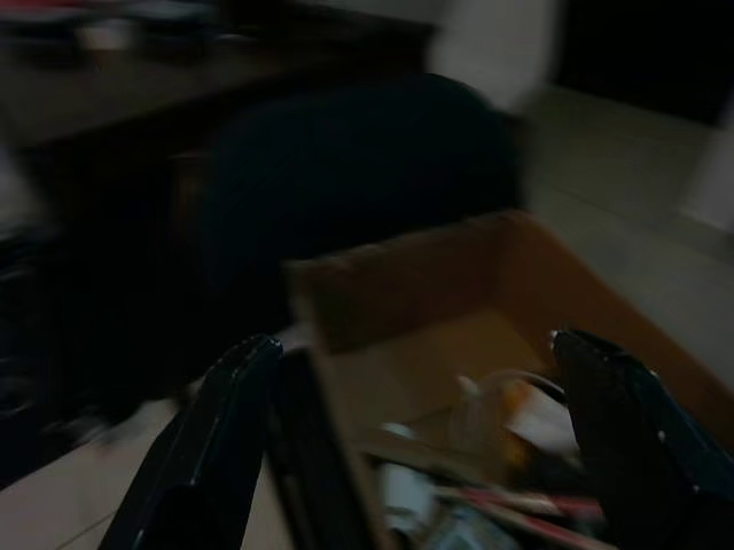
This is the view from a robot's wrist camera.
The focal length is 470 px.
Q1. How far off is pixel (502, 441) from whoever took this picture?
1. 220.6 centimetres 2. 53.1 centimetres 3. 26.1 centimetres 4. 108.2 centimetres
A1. 2

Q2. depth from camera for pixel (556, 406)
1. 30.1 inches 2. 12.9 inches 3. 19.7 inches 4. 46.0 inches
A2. 3

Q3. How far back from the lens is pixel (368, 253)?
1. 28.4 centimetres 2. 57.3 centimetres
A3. 2

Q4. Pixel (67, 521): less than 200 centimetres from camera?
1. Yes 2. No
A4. 1

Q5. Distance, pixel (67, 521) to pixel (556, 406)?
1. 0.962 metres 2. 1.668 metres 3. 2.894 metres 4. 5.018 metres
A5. 1

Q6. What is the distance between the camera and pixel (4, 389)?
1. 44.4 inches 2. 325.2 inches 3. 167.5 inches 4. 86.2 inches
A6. 1

